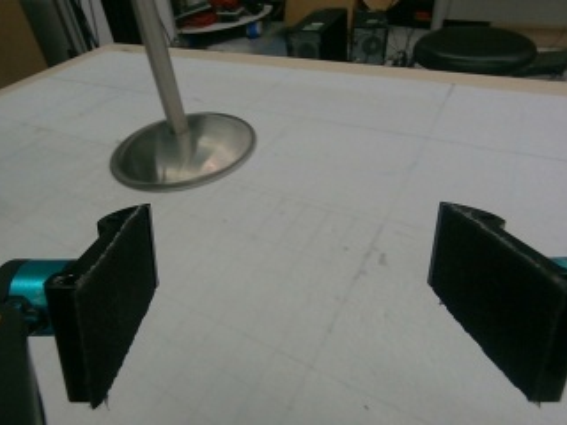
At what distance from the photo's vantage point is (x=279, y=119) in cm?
41.8

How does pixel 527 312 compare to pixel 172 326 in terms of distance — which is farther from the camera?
pixel 172 326

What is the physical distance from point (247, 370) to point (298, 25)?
71.58 inches

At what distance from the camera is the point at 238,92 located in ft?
1.586

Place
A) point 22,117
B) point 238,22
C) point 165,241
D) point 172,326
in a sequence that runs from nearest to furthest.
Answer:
point 172,326 → point 165,241 → point 22,117 → point 238,22

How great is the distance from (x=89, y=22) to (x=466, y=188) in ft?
4.985

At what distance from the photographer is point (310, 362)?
8.01 inches

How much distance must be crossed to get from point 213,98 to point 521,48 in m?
0.984

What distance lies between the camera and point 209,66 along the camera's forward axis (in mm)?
571

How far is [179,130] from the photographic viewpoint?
36.8cm

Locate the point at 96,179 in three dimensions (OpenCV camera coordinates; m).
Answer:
(-0.177, -0.031, 0.351)

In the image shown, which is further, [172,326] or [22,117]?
[22,117]

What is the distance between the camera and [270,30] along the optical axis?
302.3 centimetres

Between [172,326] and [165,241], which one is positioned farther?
[165,241]

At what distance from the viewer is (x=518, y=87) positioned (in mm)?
435

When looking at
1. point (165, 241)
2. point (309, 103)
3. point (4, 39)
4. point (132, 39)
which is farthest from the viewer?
point (4, 39)

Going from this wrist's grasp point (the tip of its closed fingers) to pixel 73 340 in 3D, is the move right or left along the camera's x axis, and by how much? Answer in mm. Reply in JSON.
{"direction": "left", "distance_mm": 35}

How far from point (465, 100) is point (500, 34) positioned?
37.61 inches

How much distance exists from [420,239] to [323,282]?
7.6 centimetres

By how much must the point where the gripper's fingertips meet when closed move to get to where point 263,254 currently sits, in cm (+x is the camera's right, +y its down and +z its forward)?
(-1.4, 2.2, 15.2)

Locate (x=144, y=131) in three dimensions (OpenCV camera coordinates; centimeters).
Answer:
(-14.9, -8.6, 40.0)

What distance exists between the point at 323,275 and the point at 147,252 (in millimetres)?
167

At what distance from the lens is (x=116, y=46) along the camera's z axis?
2.452 feet

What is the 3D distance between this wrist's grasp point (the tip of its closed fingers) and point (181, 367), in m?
0.132

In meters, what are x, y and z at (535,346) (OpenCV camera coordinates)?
(0.044, 0.024, 0.071)

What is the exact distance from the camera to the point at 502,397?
0.186 m

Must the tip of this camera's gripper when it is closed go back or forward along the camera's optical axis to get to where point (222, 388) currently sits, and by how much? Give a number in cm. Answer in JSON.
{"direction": "forward", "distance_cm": 8.1}
